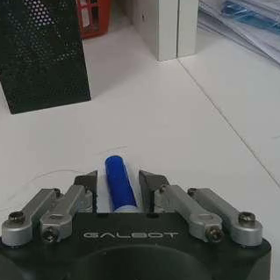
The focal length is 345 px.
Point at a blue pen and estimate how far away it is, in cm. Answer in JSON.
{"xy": [119, 181], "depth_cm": 21.2}
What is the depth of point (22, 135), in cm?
27.5
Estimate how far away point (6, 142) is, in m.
0.271
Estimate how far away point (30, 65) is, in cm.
27.2
